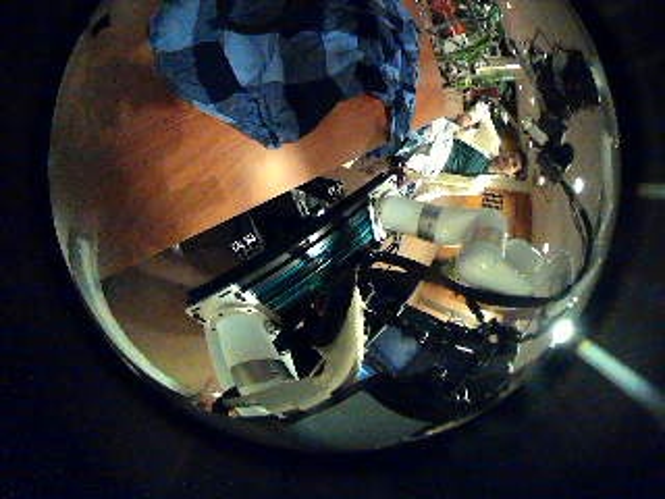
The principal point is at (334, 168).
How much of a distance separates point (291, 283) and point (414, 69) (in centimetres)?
61.6

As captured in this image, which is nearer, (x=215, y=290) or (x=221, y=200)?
(x=221, y=200)

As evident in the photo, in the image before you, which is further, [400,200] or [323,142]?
[400,200]

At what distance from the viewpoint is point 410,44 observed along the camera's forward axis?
328 millimetres

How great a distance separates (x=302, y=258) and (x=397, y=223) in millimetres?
240

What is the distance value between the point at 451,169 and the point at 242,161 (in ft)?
4.08

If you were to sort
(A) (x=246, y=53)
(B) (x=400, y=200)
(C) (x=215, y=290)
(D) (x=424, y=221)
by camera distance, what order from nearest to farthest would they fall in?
(A) (x=246, y=53) → (C) (x=215, y=290) → (D) (x=424, y=221) → (B) (x=400, y=200)

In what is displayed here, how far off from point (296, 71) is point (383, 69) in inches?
8.19

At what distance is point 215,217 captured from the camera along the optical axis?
0.15 metres

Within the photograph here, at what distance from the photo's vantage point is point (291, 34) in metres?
0.17

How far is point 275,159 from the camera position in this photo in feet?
0.64

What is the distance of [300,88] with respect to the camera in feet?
0.63

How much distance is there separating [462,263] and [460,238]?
59 millimetres

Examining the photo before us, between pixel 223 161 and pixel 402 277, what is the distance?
0.44m

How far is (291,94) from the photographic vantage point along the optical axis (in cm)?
18.5

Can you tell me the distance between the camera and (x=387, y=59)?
31.3 cm

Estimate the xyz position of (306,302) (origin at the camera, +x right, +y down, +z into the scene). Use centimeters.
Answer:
(-6.8, 32.0, 29.8)

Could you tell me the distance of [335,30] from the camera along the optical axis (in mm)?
222

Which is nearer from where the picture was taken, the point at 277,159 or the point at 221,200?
the point at 221,200

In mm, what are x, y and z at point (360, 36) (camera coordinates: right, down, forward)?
(53, -274, 262)

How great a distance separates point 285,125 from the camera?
0.18 m

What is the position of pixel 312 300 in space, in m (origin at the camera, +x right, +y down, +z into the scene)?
(-0.054, 0.321, 0.308)

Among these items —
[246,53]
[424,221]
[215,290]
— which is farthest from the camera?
[424,221]
